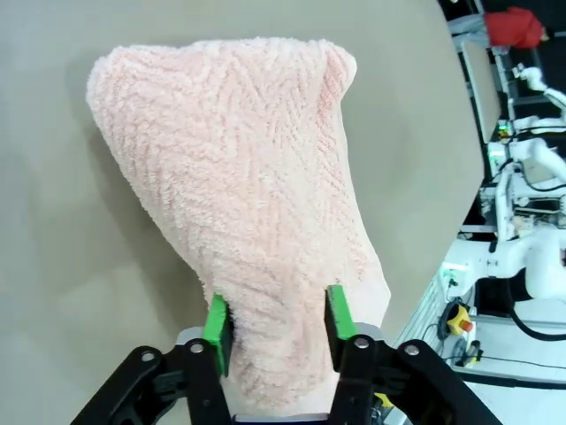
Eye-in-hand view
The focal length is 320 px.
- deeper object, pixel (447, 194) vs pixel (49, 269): pixel (447, 194)
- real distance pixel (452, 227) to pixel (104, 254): 65.4 centimeters
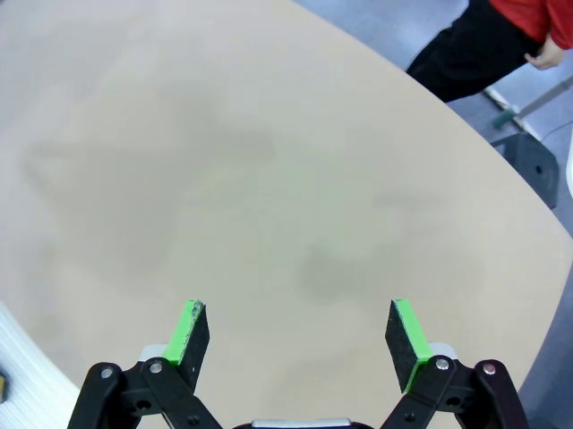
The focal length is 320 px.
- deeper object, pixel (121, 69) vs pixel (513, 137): pixel (513, 137)
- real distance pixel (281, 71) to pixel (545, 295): 50.9 centimeters
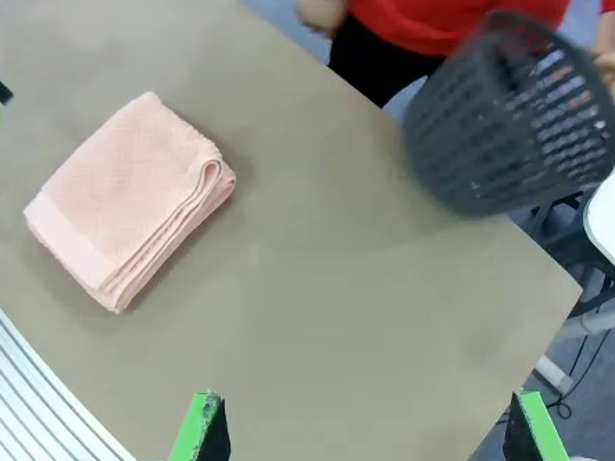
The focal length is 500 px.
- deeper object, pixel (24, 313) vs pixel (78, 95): pixel (78, 95)
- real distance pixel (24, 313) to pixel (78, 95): 34.7 centimeters
